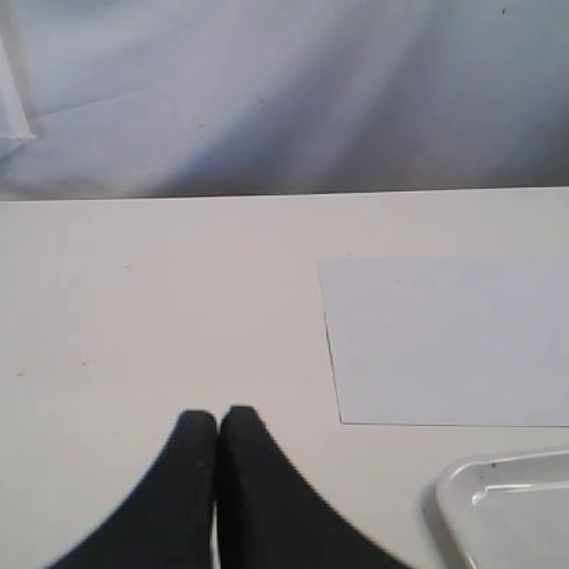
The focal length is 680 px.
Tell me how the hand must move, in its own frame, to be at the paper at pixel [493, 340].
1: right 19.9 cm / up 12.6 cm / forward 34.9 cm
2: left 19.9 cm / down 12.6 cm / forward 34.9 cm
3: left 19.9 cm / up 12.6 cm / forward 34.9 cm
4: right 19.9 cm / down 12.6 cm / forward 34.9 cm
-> 4
